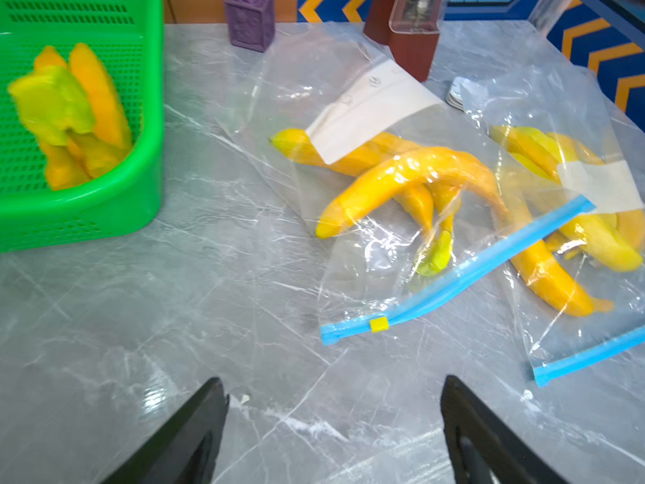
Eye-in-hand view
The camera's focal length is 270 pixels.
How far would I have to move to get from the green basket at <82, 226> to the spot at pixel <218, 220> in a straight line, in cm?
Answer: 10.4 centimeters
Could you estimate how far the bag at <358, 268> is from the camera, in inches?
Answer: 10.8 inches
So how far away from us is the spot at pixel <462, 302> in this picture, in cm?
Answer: 27.0 centimeters
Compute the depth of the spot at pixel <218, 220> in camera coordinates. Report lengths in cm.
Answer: 28.3 centimeters
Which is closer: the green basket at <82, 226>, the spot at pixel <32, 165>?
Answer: The green basket at <82, 226>
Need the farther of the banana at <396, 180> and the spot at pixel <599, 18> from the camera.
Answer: The spot at pixel <599, 18>
